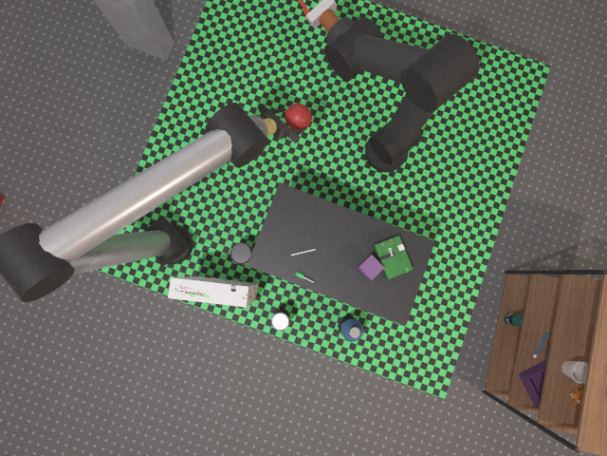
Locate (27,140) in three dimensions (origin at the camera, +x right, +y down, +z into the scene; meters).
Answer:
(-1.364, -0.433, 2.121)

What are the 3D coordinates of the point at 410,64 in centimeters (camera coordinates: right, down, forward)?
(22.3, -34.3, 90.0)

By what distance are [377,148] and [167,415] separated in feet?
5.15

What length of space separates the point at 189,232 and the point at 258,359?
90.3 cm

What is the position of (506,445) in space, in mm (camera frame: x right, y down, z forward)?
(958, 1020, 2024)

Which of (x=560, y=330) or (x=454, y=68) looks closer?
(x=454, y=68)

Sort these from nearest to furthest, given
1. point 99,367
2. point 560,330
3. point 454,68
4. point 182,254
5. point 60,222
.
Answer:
point 60,222 < point 454,68 < point 182,254 < point 560,330 < point 99,367

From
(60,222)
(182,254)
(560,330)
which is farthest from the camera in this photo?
(560,330)

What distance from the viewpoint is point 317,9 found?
1.11 meters

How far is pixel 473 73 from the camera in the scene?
0.87 meters

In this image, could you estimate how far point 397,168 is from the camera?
142.9 cm

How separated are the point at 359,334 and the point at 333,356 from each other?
16.8 centimetres

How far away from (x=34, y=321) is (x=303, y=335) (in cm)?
143.6

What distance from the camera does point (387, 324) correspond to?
1385mm

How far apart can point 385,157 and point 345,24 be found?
400mm

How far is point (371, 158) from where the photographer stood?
1.40 metres

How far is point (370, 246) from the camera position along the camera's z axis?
44.30 inches

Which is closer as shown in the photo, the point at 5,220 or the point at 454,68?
the point at 454,68

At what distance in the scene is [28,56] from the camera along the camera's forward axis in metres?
2.17

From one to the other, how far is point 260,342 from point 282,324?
2.807 feet

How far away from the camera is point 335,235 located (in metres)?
1.13

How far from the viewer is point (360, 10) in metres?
1.49

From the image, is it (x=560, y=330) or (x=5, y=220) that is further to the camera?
(x=5, y=220)
